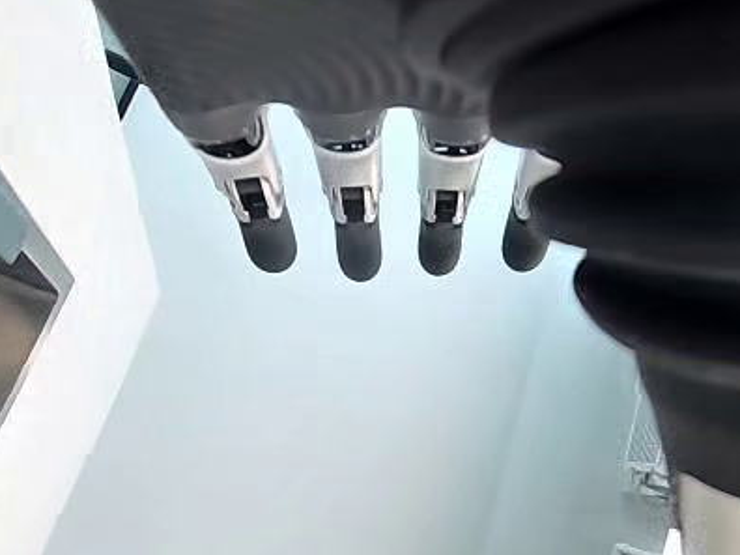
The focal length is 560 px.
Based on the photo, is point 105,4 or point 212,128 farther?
point 212,128

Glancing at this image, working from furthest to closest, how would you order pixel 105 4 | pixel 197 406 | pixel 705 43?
pixel 197 406 → pixel 105 4 → pixel 705 43

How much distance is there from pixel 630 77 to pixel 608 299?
2.9 cm

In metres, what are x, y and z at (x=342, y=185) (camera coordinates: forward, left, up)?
(0.164, 0.007, 0.025)

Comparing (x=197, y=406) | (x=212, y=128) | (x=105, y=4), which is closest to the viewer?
(x=105, y=4)

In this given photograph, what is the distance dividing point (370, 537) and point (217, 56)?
182.3 centimetres

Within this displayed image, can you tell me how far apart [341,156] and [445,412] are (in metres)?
1.797

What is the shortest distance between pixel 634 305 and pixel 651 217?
0.045ft

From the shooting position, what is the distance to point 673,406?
0.071 metres

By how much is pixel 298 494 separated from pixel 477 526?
25.04 inches

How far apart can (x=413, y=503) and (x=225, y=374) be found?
2.353 ft

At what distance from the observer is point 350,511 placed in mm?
1703

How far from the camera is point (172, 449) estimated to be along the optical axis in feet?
5.169

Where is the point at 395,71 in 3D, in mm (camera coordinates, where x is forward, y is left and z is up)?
(90, -4, 31)

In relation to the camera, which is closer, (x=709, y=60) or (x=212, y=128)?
(x=709, y=60)

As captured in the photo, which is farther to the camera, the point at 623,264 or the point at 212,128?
the point at 212,128

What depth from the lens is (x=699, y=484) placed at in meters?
0.075

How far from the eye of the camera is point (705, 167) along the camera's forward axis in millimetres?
55

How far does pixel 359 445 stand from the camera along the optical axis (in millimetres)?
1740

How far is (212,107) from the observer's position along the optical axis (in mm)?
110

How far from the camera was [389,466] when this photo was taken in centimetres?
176.5

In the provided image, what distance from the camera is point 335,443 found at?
1719 mm

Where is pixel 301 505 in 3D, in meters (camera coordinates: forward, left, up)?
(1.658, 0.195, -0.669)
